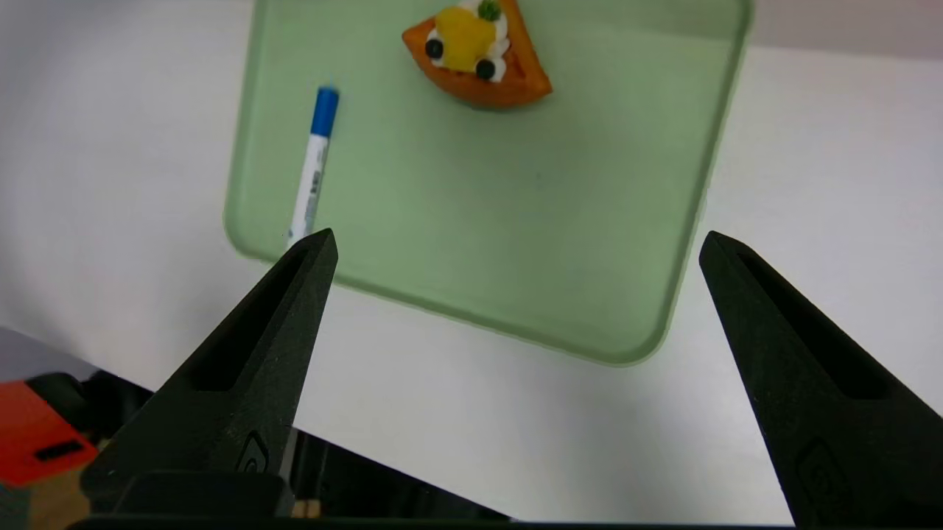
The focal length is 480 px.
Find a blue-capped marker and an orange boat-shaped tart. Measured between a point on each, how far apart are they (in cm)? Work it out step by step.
Blue-capped marker: at (325, 105), depth ≈ 38.4 cm
Orange boat-shaped tart: at (469, 46), depth ≈ 30.5 cm
Offset across the image ≈ 11.7 cm
Depth offset = 38.4 − 30.5 = 7.9 cm
Distance = √(offset across the image² + depth offset²) = √(11.7² + 7.9²) = 14.1 cm
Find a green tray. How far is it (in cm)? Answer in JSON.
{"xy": [509, 216], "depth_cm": 35.7}
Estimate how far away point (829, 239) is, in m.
0.30
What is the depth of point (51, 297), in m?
0.53
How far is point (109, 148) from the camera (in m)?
0.48
